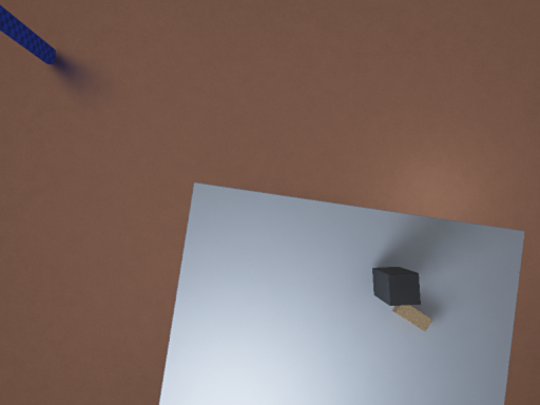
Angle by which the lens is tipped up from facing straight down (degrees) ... 3°
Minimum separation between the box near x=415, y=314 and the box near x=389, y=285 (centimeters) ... 1.1 cm
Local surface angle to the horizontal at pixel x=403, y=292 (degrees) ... 0°
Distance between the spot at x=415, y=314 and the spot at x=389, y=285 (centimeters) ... 17.4 cm
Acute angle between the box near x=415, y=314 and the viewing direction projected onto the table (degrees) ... 57°
